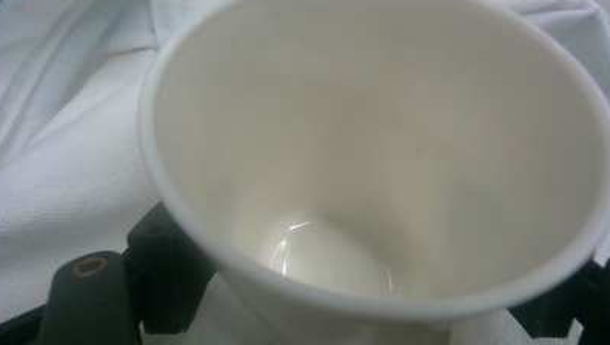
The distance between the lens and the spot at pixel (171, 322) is 7 cm.
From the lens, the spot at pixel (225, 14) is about 7 cm away.
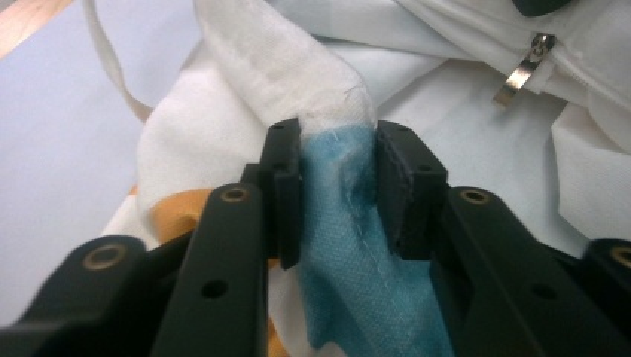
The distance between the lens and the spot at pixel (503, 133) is 17 cm.
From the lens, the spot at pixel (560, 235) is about 15 cm away.
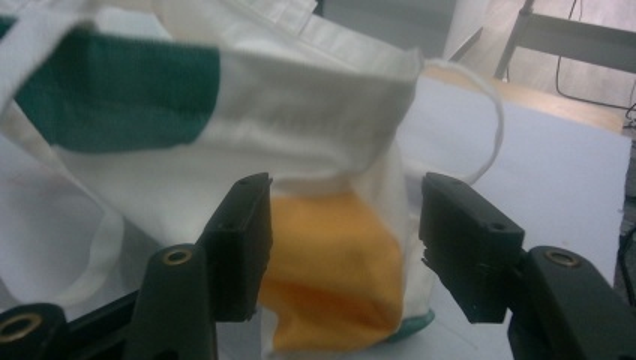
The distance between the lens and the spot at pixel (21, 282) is 21 cm.
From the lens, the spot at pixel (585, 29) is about 131 cm away.
